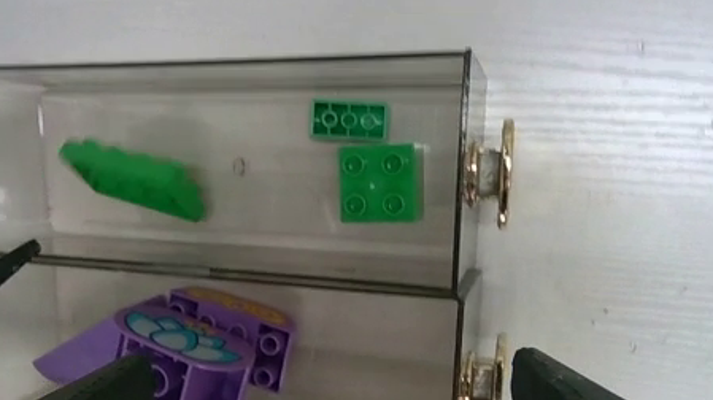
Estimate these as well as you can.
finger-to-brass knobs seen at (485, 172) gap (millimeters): 114
